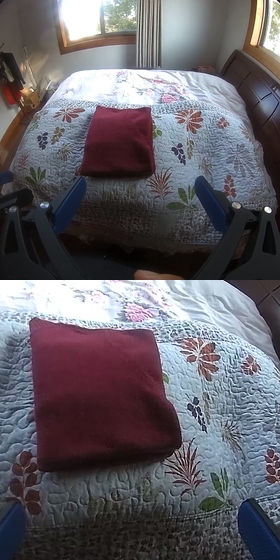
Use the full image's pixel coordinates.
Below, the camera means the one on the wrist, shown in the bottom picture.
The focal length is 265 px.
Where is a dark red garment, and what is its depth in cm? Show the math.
Position in the image: (100, 393)
Opposite edges: (33, 395), (164, 387)
Apparent size = √((164 − 33)² + (395 − 387)²) = 131 px
Physical size ≈ 22.0 cm
Distance from the camera = focal length × physical size ÷ apparent size = 265 × 22.0 ÷ 131 = 44.5 cm
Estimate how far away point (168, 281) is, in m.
1.207
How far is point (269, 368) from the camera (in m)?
0.774
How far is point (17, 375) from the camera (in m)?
0.471
